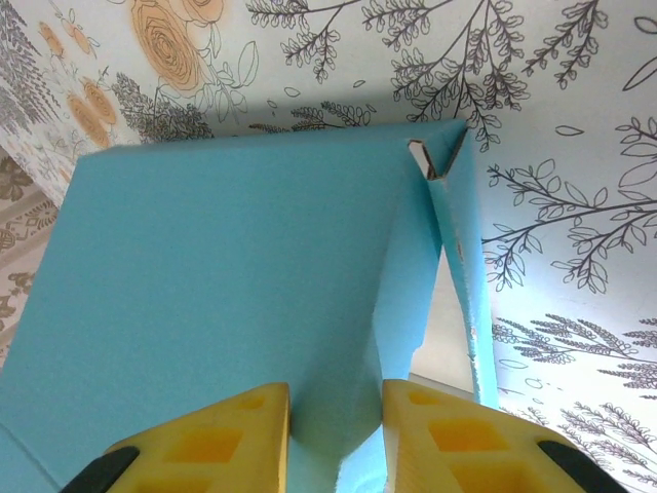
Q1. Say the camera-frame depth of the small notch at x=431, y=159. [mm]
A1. 93 millimeters from the camera.

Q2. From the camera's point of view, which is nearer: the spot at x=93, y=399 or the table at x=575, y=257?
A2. The table at x=575, y=257, I think.

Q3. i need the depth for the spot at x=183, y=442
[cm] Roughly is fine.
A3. That's 7 centimeters.

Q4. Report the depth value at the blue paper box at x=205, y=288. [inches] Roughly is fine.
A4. The depth is 5 inches.

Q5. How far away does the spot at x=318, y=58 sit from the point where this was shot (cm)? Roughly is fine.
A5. Maybe 12 centimeters.

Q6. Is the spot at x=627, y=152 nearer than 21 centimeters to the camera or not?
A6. yes

